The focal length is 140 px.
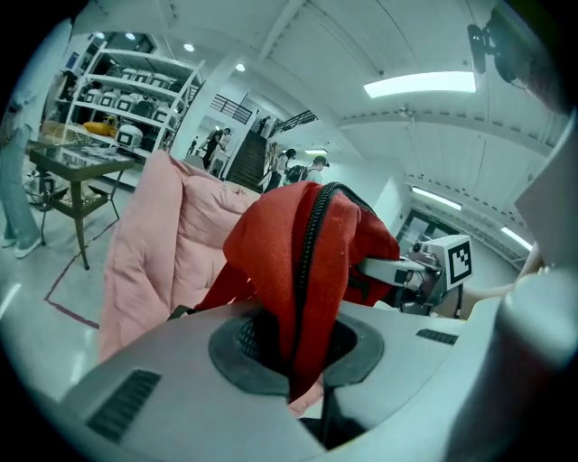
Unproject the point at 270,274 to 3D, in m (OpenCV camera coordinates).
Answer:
(-0.012, 0.029, 0.083)

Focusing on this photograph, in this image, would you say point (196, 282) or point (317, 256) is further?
point (196, 282)

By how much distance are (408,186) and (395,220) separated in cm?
115.6

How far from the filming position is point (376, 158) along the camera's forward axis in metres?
2.982

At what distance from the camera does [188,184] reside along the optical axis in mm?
363

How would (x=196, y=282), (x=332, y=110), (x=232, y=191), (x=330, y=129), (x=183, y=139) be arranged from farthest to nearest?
(x=330, y=129), (x=332, y=110), (x=183, y=139), (x=232, y=191), (x=196, y=282)

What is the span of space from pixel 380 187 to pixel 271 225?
142.08 inches

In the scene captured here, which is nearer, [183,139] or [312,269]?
[312,269]

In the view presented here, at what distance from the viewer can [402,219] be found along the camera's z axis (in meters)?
4.053

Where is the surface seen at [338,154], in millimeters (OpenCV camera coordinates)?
(1555, -2381, 3927)

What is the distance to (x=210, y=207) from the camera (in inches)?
15.90

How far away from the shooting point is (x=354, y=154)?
347.4cm

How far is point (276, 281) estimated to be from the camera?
81 mm

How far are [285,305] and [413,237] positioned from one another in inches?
230.92

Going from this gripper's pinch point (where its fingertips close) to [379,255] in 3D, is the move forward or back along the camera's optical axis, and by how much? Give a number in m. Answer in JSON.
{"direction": "forward", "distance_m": 0.077}

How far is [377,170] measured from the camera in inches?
114.38

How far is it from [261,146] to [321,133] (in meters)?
2.506

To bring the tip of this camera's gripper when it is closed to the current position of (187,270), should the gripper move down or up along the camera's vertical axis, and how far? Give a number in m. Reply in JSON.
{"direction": "down", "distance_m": 0.077}

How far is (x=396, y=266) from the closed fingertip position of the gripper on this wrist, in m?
0.140

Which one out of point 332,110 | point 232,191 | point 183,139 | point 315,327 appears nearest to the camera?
point 315,327

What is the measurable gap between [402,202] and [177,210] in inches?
196.83

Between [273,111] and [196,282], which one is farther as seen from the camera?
[273,111]

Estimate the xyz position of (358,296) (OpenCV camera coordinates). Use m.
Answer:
(0.106, 0.105, 0.185)

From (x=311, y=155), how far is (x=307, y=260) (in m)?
5.209

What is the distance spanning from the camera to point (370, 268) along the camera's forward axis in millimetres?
173

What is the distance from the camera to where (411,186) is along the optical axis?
2.910 metres

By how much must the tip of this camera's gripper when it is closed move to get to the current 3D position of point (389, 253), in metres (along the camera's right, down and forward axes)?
(0.150, -0.015, 0.076)
